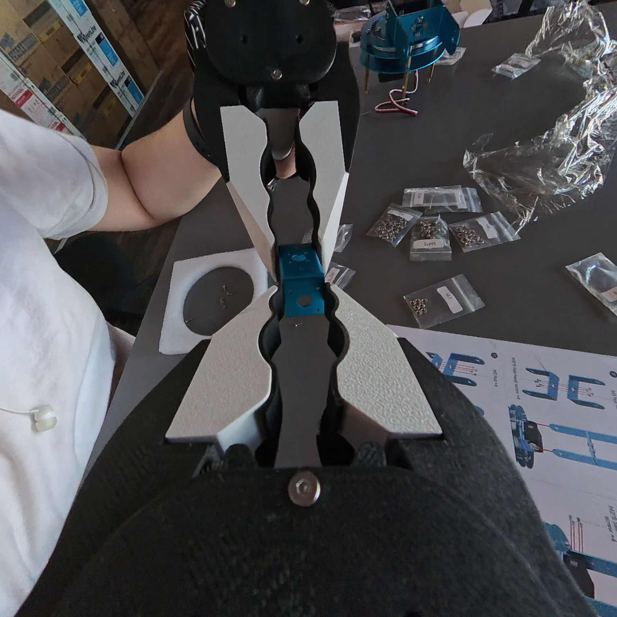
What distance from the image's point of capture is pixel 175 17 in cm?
395.4

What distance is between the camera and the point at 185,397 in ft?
0.238

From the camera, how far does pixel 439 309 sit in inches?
10.07

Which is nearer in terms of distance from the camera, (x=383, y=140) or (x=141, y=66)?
(x=383, y=140)

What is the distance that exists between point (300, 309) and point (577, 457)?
0.751 ft

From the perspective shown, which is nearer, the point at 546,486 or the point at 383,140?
the point at 546,486

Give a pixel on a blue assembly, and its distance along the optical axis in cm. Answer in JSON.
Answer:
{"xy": [407, 36], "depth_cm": 28.8}

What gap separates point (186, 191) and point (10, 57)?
112.87 inches

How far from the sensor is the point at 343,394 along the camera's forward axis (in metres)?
0.074

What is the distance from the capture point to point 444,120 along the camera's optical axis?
0.373 m

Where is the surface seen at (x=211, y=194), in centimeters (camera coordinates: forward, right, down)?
(38.5, -14.5, -17.0)

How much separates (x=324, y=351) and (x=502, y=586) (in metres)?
0.218

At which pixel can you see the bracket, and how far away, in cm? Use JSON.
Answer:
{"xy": [302, 287], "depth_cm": 13.8}

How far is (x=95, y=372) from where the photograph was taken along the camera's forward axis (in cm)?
26.2

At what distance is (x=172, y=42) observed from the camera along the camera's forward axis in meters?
3.563

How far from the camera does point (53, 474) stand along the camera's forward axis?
8.52 inches

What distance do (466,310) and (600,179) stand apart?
222mm

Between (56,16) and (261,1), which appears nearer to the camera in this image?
(261,1)

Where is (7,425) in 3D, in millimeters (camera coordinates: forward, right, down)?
(194, -226, 88)
